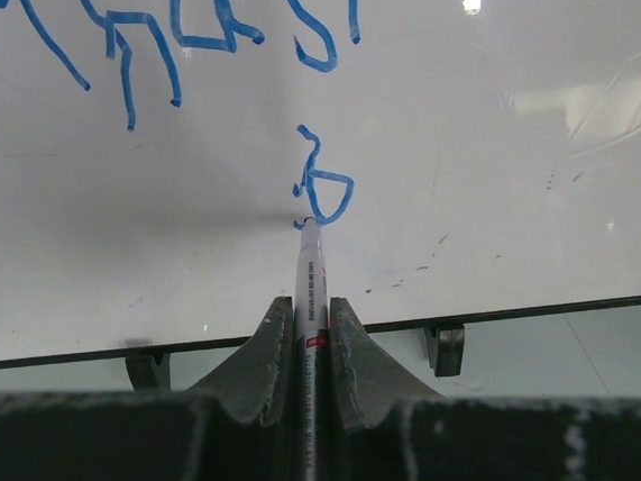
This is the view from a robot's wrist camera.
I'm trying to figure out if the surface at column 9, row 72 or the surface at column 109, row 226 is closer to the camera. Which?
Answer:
The surface at column 9, row 72, it seems.
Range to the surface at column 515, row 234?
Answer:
0.212 m from the camera.
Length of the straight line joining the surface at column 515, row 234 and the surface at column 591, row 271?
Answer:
Estimated: 0.045 m.
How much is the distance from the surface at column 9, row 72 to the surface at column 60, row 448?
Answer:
Approximately 0.182 m.
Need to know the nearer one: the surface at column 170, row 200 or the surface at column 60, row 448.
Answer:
Looks like the surface at column 60, row 448.
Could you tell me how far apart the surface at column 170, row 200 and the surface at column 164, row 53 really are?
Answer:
0.059 m
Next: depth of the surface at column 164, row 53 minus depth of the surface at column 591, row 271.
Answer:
Close to -0.055 m.
